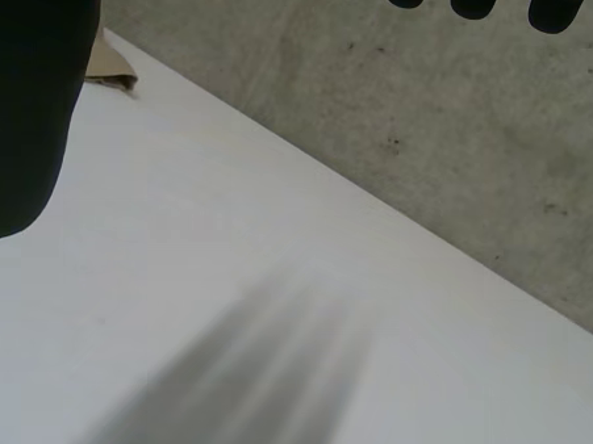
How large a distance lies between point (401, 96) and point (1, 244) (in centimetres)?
48.6

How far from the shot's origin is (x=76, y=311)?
289mm

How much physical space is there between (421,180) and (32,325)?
50.6 cm

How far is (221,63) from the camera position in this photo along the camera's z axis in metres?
0.717

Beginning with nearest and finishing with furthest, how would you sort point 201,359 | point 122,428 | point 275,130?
1. point 122,428
2. point 201,359
3. point 275,130

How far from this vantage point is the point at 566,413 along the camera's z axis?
43.9 centimetres

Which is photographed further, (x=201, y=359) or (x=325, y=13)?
(x=325, y=13)

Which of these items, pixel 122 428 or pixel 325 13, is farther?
pixel 325 13

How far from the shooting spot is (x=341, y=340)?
1.238 ft

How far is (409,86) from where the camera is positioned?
635 mm

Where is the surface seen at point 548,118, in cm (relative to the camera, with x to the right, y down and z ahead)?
(29.6, -12.1, 59.0)

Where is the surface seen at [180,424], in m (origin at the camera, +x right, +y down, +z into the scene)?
(-0.057, 0.099, 0.261)

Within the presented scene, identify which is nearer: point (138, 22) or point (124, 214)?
point (124, 214)

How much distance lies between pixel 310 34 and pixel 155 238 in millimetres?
401

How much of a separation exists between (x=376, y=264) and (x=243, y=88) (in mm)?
341

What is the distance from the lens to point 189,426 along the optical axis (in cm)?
26.3

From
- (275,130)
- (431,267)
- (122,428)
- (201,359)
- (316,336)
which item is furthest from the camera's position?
(275,130)

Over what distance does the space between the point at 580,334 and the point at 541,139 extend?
9.49 inches

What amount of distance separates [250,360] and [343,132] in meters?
0.427

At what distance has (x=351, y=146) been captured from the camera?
68.5cm

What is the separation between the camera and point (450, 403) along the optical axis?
0.374 meters

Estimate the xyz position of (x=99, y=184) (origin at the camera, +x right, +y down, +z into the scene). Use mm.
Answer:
(-150, -29, 398)

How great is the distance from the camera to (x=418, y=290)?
0.508 m
